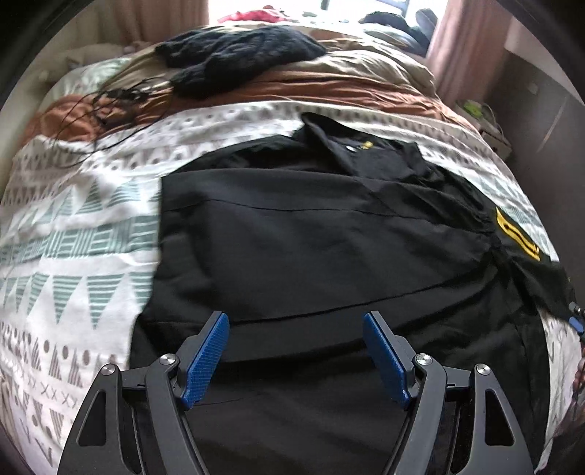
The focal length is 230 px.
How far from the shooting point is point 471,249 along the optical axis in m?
0.235

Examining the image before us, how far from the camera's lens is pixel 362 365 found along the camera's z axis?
0.170 meters

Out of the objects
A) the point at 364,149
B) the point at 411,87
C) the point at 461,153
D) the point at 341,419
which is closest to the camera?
the point at 341,419

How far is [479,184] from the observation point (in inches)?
14.56

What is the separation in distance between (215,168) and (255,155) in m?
0.061

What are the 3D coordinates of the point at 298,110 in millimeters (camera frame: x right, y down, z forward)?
(11, -293, 391)

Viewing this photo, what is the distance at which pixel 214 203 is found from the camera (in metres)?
0.233

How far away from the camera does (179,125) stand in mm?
350

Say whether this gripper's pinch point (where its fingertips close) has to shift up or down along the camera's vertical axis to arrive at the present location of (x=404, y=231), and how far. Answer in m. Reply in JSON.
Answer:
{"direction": "up", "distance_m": 0.062}

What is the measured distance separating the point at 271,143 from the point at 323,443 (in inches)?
14.15

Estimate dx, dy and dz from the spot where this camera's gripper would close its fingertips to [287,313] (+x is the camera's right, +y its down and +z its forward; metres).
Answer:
(-0.005, 0.016, 0.056)

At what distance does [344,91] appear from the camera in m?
0.474

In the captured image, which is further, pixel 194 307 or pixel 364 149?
pixel 364 149

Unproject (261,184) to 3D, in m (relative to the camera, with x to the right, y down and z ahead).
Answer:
(-0.039, -0.084, 0.260)

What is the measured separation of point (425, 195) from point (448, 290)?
5.73 inches

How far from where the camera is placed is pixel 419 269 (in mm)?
223

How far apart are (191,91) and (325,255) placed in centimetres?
50.2

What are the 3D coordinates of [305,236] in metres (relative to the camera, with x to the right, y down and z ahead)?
(0.012, -0.017, 0.230)

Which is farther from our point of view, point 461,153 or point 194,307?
point 461,153

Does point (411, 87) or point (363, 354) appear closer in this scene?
point (363, 354)

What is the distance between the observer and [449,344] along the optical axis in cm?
17.9

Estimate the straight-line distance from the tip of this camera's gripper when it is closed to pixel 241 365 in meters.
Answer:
0.077

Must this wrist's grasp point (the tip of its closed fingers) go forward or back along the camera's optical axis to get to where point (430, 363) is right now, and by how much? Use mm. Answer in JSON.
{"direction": "back", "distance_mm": 66}

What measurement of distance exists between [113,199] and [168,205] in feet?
0.411

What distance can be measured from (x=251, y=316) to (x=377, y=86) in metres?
0.729

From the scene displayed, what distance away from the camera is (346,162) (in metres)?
0.297

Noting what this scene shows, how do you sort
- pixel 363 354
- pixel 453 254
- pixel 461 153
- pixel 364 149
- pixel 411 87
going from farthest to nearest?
pixel 411 87 > pixel 461 153 > pixel 364 149 > pixel 453 254 > pixel 363 354
